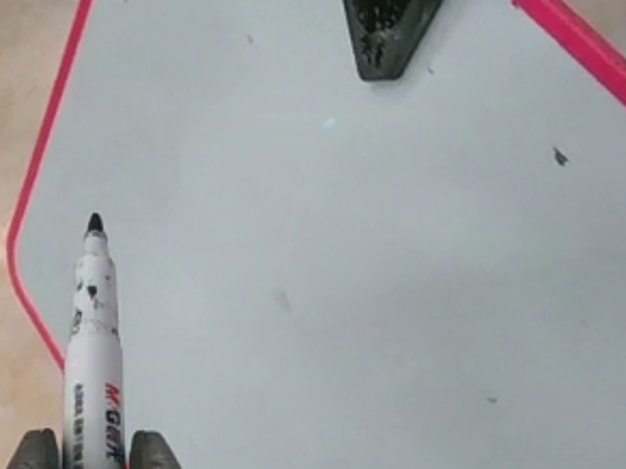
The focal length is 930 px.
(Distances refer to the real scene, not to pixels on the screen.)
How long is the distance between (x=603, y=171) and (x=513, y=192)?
24 millimetres

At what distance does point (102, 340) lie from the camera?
0.503ft

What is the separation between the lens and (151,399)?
385 mm

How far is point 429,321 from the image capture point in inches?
11.00

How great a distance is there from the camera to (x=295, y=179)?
0.302 metres

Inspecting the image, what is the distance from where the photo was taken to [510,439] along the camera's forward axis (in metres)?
0.274

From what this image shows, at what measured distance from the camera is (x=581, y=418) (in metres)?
0.258

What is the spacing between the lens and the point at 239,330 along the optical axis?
1.107ft

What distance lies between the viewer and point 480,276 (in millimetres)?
263

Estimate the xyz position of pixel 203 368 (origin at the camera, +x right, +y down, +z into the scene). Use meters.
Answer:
(-0.043, 0.052, 0.357)

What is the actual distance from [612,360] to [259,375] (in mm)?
129

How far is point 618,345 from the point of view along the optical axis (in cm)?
24.6

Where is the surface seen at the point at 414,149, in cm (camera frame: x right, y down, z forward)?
(2.6, -2.2, 26.7)

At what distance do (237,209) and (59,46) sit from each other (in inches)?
10.02

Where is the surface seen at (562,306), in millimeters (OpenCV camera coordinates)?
(61, 19, 251)
